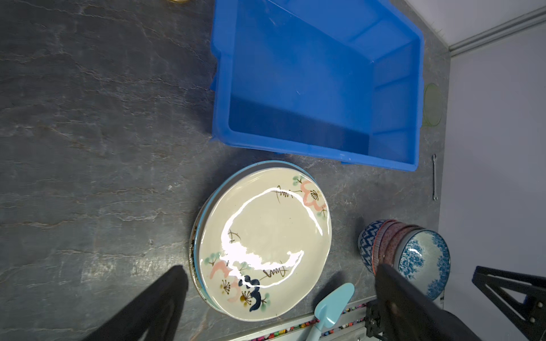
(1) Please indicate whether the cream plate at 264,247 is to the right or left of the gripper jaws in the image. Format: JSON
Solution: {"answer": "left"}
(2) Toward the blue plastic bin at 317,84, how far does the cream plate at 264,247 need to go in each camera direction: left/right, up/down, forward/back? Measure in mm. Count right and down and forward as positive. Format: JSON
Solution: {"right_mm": 92, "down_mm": -250, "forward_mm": 75}
